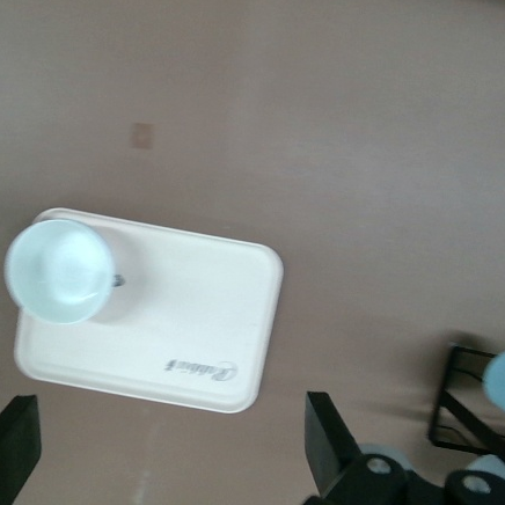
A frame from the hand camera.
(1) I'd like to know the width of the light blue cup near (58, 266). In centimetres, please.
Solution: It's about 12.2 centimetres across.
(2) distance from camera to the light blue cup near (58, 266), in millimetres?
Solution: I'd say 539 millimetres.
